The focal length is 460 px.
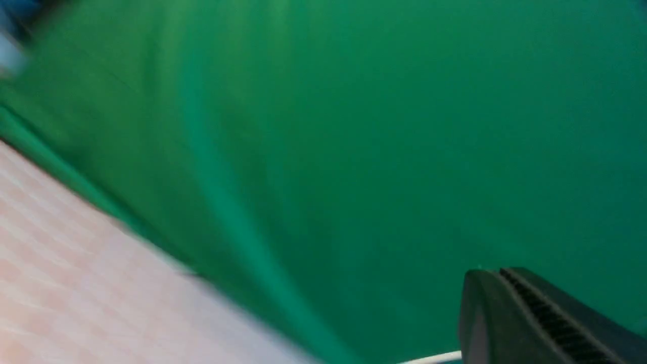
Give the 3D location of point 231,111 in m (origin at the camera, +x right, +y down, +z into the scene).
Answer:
(-0.110, -0.089, 0.533)

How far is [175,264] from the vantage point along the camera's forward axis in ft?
1.89

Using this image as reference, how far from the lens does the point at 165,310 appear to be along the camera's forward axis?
498 millimetres

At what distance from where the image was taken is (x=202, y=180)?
0.55m

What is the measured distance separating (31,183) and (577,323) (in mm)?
560

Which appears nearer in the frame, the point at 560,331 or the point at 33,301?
the point at 560,331

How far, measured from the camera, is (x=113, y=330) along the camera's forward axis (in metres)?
0.43

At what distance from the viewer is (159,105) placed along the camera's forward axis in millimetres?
554

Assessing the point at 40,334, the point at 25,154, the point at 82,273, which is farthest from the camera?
the point at 25,154

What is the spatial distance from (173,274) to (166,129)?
17.6 cm

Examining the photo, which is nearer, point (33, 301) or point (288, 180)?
point (33, 301)

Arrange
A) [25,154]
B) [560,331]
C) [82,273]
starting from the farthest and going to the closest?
[25,154] → [82,273] → [560,331]

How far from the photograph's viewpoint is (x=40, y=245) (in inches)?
17.61

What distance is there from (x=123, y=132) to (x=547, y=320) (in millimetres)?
567

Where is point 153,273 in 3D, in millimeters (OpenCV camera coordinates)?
(-200, 100, 535)

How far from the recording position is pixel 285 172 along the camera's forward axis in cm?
51.8

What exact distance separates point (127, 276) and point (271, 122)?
232 mm

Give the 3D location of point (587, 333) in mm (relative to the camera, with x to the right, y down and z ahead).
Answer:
(51, 29, 90)

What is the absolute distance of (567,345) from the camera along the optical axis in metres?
0.09

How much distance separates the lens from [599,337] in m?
0.09

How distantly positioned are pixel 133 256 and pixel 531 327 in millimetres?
517

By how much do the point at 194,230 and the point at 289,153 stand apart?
155 mm

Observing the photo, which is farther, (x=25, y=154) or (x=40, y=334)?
(x=25, y=154)
